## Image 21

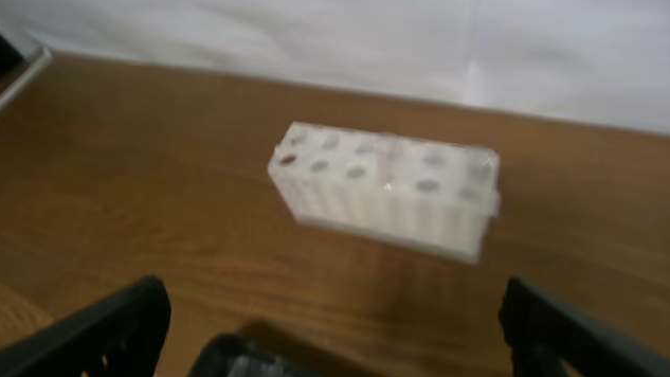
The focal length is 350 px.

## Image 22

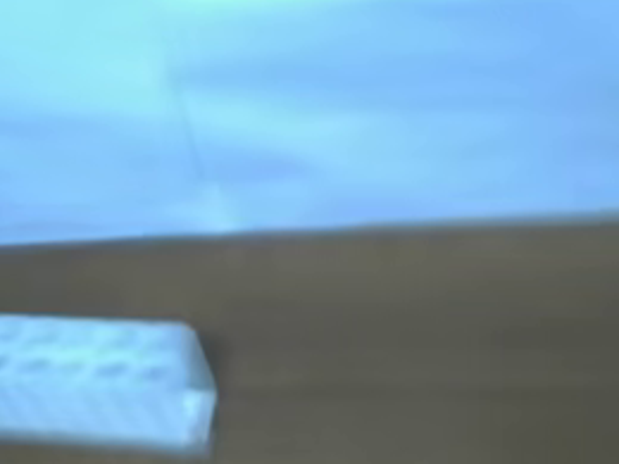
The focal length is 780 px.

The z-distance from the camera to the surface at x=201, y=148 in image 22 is 63.5 cm.
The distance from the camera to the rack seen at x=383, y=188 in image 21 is 26.7 cm.
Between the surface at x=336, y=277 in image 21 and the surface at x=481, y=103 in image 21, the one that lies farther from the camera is the surface at x=481, y=103 in image 21.
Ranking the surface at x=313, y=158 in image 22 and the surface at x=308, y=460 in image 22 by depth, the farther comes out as the surface at x=313, y=158 in image 22.
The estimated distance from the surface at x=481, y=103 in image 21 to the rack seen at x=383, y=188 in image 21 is 21.0 cm.
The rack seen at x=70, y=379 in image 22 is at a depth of 51.3 cm.
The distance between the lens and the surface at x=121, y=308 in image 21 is 8.2 cm.
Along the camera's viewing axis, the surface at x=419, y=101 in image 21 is 43.1 cm out.
